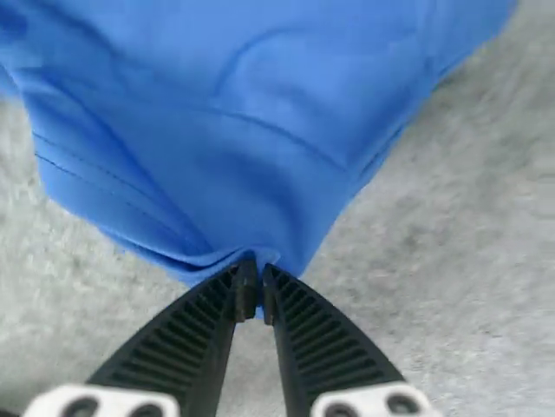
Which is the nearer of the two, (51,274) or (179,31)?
(179,31)

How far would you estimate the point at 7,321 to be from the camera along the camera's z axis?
237 mm

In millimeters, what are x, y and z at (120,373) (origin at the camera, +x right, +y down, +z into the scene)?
(-34, 33, 80)

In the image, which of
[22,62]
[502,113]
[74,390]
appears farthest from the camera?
[502,113]

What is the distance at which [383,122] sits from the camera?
167 millimetres

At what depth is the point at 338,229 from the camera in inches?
8.13

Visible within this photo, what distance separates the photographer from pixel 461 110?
0.180m

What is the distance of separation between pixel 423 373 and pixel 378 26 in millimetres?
208

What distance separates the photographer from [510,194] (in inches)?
7.74

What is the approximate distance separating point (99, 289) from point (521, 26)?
249mm

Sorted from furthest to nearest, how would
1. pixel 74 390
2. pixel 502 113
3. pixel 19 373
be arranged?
pixel 19 373 > pixel 502 113 > pixel 74 390

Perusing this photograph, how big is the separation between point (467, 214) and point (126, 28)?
180 mm

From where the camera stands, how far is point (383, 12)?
0.499ft

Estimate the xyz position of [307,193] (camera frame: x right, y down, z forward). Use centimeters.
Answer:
(1.0, -0.7, 17.6)

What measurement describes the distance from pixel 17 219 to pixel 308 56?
17.2 centimetres

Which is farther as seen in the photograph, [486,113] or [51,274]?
[51,274]

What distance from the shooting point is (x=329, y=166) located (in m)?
0.175

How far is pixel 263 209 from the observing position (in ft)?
0.577

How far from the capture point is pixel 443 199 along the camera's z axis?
0.650 feet

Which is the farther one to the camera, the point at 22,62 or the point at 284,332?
the point at 22,62

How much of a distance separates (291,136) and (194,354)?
108 millimetres

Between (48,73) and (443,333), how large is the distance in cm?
24.4

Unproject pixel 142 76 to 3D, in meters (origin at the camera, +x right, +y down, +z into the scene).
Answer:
(-0.061, -0.056, 0.166)
